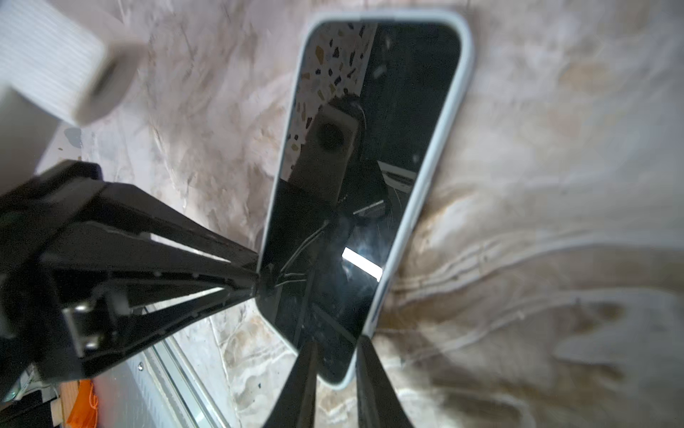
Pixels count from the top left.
### distance camera the surface at (255, 335)
[centimeters]
16.5

### How far back from the lens is the surface at (86, 31) (centimeters)?
6.5

### What's the z-distance of the surface at (208, 270) from the camera (centimeters)?
11.4

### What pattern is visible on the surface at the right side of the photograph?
The surface has a marble-like pattern of wavy brown, grey and whitish veins.

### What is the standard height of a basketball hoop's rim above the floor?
10 feet (about 3.05 metres)

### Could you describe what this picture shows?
A black gripper reaches towards a phone-like device with a glossy dark face and a pale edge, which rests on a marbled surface.

### If I'm looking through this camera, how far away is the pale phone case seen at (428, 178) (centimeters)?
8.8

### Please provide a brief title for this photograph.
Black Gripper Beside a Smartphone

